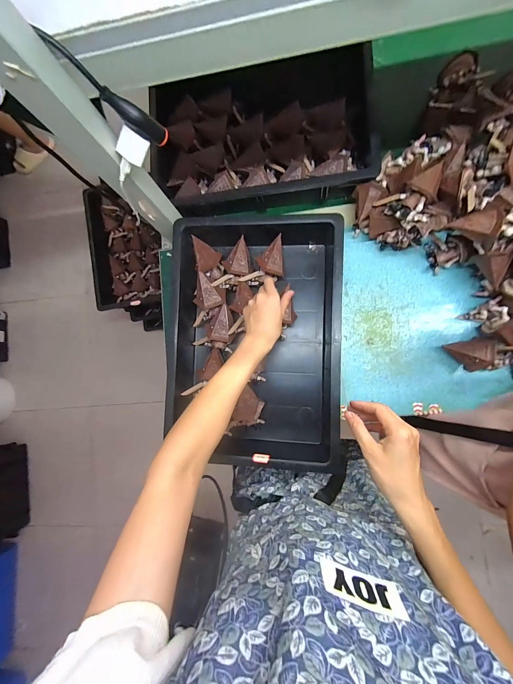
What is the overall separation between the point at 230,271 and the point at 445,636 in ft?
1.736

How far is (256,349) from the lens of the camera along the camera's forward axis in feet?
1.416

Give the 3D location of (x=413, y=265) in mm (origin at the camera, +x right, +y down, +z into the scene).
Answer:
(312, -152, 542)

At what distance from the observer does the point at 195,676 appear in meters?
0.168

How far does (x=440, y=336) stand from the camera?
1.736 ft

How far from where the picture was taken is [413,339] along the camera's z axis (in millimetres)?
537

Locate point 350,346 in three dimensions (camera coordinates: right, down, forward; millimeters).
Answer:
(191, 10, 553)

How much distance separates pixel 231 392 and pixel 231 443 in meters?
0.203

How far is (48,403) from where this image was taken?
1.414m

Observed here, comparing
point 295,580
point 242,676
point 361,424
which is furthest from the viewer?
point 361,424

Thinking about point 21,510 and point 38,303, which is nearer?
point 21,510

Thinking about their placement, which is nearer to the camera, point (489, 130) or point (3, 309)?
point (489, 130)

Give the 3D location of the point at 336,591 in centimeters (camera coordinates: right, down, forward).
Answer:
(6.2, 19.2, 21.0)

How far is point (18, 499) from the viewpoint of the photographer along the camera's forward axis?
1.269m

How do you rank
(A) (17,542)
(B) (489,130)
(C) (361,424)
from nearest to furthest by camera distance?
(C) (361,424) → (B) (489,130) → (A) (17,542)

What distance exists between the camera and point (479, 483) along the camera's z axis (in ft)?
1.401

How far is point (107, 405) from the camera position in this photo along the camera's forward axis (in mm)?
1493

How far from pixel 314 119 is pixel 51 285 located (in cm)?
151.4

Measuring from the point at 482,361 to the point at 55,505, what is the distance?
1812mm

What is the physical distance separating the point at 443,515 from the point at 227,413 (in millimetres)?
1291

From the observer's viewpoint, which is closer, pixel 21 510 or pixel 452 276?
pixel 452 276

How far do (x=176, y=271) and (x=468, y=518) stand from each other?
4.635 feet

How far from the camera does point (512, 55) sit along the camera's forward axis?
0.675m
